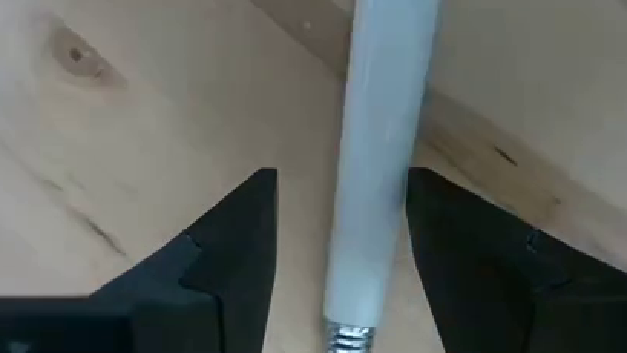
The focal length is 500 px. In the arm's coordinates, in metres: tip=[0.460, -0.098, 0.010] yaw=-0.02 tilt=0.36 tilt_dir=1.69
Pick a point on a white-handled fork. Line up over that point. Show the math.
White-handled fork: at (385, 98)
Spot straight below the gripper: (356, 191)
Error right in the picture: about 0.007 m
Error up in the picture: about 0.021 m
Picture right, in the arm's axes = (cos(yaw), sin(yaw)) = (cos(-0.02), sin(-0.02)) = (1.000, -0.020)
Picture up, in the arm's axes = (-sin(yaw), cos(yaw)) = (0.020, 1.000)
Move = error right * picture right + error up * picture up = 0.007 * (1.000, -0.020) + 0.021 * (0.020, 1.000) = (0.007, 0.021) m
New position = tip + move = (0.460, -0.098) + (0.007, 0.021) = (0.467, -0.077) m
Distance to move = sqrt(0.007^2 + 0.021^2) = 0.022 m
Lined up before moving (within 0.02 m)? 0.022 >= 0.02, so no
